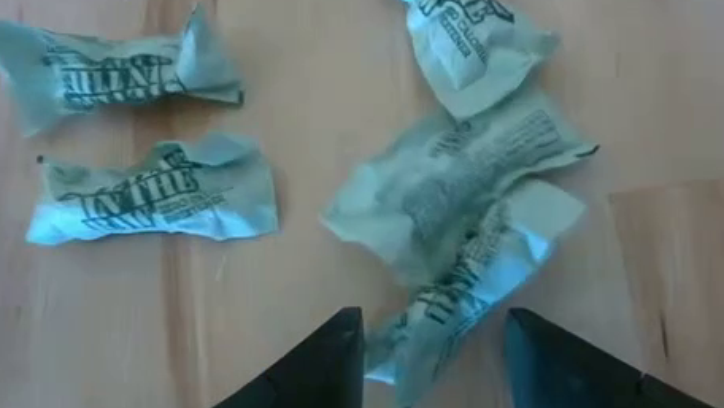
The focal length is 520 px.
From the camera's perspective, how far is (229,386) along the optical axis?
4.43 inches

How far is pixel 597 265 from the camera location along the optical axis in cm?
10.8

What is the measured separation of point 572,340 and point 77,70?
0.124 meters

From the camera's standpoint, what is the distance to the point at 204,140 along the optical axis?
0.393 ft

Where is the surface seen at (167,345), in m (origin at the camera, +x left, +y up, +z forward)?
(0.044, -0.032, 0.117)

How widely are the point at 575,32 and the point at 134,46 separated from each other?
0.107 meters

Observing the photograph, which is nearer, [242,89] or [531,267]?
[531,267]

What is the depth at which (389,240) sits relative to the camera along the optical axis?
0.102 metres

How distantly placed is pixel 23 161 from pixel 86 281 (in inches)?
1.48

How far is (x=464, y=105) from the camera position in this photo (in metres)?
0.114

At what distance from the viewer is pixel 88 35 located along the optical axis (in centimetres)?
14.3

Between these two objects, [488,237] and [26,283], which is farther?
[26,283]

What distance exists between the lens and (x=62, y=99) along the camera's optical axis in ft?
0.431

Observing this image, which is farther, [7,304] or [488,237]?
[7,304]

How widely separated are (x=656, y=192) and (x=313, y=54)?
87mm

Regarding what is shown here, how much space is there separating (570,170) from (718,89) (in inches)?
1.54

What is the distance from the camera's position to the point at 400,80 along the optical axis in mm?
126

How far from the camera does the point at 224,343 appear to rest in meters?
0.115

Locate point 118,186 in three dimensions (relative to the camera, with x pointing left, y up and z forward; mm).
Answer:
(55, 4, 119)

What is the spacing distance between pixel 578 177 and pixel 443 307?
4.5 cm

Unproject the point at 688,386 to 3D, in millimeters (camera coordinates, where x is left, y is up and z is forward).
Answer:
(-67, -37, 99)
